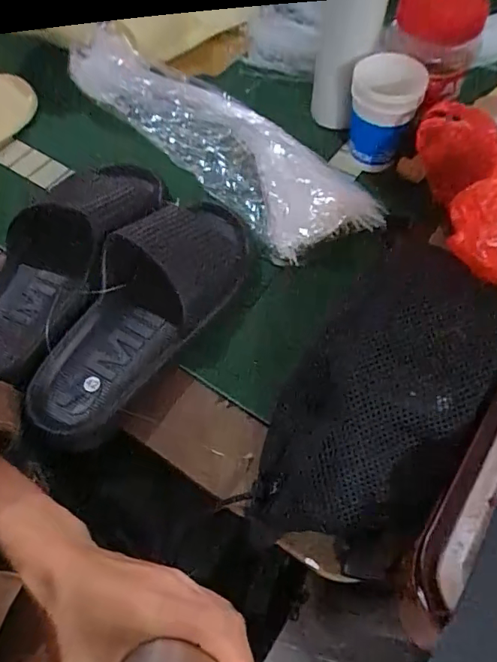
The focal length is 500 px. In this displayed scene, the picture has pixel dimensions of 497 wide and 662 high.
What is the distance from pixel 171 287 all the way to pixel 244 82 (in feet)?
1.316

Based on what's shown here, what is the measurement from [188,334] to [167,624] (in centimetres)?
23.6

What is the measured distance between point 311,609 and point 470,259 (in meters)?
0.819

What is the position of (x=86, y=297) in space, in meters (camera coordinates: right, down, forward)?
(-0.147, -0.030, 0.450)

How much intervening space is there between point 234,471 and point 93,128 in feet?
1.502

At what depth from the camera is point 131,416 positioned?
0.407 m

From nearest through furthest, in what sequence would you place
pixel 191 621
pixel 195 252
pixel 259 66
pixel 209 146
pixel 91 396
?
pixel 191 621
pixel 91 396
pixel 195 252
pixel 209 146
pixel 259 66

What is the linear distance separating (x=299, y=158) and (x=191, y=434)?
0.294m

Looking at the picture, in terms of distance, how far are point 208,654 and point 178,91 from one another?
1.893 feet

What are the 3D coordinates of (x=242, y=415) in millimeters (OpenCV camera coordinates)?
(-5, 71, 417)

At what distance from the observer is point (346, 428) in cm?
40.1

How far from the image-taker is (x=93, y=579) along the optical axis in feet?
0.934

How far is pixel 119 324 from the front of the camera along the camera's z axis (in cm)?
43.8

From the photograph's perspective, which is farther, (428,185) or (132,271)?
(428,185)

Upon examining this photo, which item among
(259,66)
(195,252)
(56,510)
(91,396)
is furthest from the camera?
(259,66)

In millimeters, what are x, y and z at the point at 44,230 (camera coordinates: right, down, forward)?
(-199, -99, 485)

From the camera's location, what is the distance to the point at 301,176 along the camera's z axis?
502mm

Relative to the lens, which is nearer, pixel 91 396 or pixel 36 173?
pixel 91 396

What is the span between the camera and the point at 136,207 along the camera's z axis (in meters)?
0.466

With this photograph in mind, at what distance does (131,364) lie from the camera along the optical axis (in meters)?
0.425

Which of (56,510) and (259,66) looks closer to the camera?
(56,510)

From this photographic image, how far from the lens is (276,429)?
0.406 meters

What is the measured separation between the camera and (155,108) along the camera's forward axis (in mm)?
600
